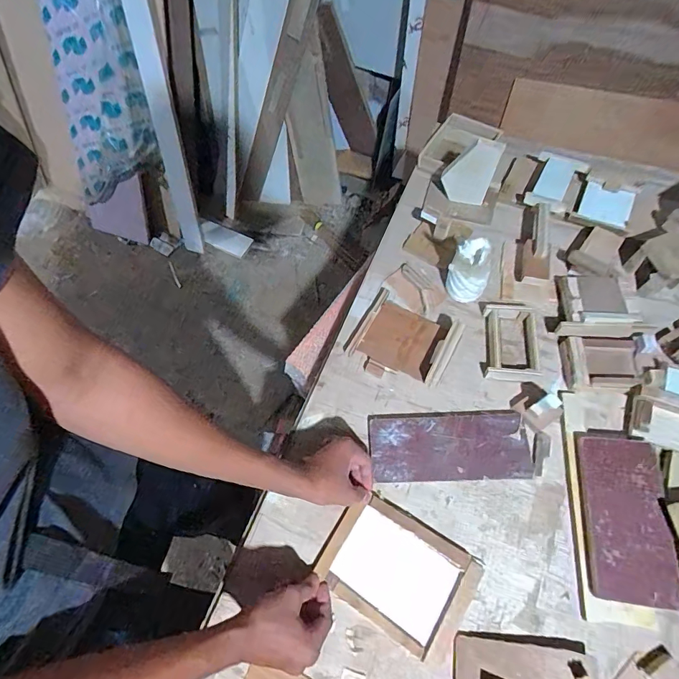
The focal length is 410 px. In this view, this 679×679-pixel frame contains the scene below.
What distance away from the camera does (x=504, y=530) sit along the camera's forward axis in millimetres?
553

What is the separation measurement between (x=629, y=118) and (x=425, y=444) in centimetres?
111.3

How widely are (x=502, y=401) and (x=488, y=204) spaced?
0.380 metres

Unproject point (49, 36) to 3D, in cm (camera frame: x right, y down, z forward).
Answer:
(-107.1, -112.2, 151.9)

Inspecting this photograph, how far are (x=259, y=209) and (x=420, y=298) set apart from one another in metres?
1.361

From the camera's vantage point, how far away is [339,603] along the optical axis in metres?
0.532

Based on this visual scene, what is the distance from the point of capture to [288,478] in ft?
1.552

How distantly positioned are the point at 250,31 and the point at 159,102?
1.472ft

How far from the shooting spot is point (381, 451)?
594mm

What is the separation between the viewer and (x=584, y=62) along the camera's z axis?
1.092 meters

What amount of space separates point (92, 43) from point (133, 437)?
1689mm

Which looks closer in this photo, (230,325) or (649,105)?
(649,105)

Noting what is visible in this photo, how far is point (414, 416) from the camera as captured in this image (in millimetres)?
616

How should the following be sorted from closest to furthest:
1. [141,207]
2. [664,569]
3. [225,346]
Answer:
1. [664,569]
2. [225,346]
3. [141,207]

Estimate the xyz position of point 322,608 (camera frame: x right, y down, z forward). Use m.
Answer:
(-0.021, 0.332, 0.508)

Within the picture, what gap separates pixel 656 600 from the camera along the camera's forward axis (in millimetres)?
482

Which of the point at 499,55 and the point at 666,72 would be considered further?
the point at 499,55

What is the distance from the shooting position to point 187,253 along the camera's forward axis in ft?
5.838

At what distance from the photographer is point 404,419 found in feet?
2.004

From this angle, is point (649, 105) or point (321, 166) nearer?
point (649, 105)

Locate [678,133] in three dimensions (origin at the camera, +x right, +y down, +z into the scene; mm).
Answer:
(893, -543, 1081)

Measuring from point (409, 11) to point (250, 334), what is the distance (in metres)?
1.185

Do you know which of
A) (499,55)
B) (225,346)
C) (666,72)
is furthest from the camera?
(225,346)
